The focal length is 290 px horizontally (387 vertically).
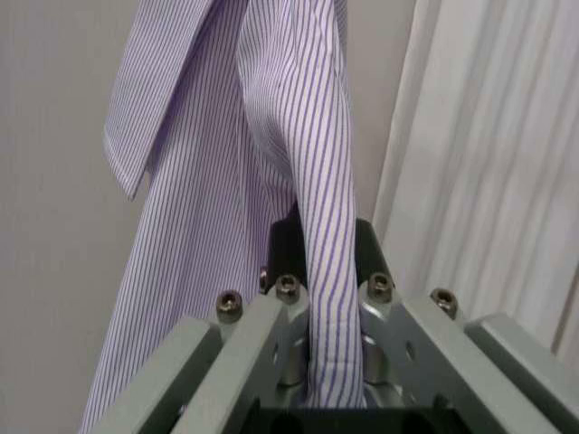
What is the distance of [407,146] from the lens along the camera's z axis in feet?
1.767

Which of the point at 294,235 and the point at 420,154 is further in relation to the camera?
the point at 420,154

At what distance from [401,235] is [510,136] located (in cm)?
20.4

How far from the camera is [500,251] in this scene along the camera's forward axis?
405mm

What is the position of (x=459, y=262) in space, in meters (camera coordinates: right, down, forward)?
(0.265, 0.051, 0.448)

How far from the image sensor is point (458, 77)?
46.5 centimetres

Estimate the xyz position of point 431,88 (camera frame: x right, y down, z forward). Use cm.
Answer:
(25.0, -16.9, 50.4)

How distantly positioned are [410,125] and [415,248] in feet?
0.569

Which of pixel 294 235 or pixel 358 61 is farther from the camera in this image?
pixel 358 61

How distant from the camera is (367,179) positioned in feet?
1.971

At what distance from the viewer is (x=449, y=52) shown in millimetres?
480

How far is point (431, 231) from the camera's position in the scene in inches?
19.31

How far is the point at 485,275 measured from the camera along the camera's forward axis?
41.7 centimetres

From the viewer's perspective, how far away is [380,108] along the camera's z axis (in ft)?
1.887

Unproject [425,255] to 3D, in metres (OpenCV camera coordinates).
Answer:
(0.237, 0.047, 0.498)

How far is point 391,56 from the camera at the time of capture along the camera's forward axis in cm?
56.1

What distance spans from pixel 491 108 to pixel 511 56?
0.062m

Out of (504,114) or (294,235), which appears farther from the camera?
(504,114)

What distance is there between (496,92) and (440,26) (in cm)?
13.9

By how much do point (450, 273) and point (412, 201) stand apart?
11.5 cm

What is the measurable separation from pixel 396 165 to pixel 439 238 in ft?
0.468
